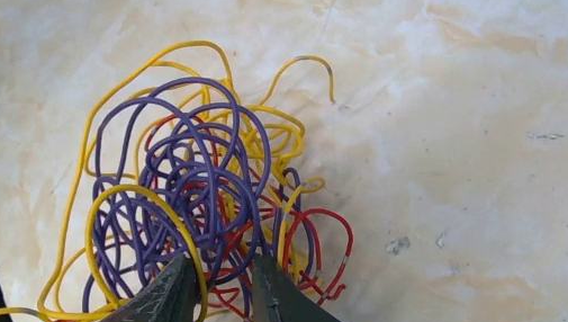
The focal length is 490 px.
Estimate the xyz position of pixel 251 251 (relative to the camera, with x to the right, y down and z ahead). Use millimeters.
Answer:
(-11, 30, 159)

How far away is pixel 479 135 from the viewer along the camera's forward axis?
0.624 ft

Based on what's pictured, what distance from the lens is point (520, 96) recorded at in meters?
0.19

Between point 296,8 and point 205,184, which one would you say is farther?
point 296,8

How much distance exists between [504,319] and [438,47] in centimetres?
11.0

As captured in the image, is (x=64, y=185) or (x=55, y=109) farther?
(x=55, y=109)

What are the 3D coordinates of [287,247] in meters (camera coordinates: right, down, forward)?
(0.001, 0.032, 0.177)

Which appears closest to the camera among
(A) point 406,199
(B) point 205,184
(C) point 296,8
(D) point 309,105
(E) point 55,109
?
(B) point 205,184

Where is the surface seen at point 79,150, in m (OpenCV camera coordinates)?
(-0.113, -0.006, 0.259)

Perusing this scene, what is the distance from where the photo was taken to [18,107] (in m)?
0.29

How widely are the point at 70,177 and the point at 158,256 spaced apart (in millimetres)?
113

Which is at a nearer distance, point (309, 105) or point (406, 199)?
point (406, 199)

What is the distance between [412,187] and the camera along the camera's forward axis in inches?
7.50

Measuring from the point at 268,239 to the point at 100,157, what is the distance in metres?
0.12

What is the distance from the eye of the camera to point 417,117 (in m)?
0.20

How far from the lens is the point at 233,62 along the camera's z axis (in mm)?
246

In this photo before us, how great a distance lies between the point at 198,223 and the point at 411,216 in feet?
0.26

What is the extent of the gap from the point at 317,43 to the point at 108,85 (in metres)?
0.12

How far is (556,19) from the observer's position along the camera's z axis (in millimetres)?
200

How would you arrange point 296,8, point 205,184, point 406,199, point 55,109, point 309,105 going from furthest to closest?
1. point 55,109
2. point 296,8
3. point 309,105
4. point 406,199
5. point 205,184

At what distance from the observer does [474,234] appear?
176mm

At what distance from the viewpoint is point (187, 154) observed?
19.3 cm

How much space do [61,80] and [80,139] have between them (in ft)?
0.16
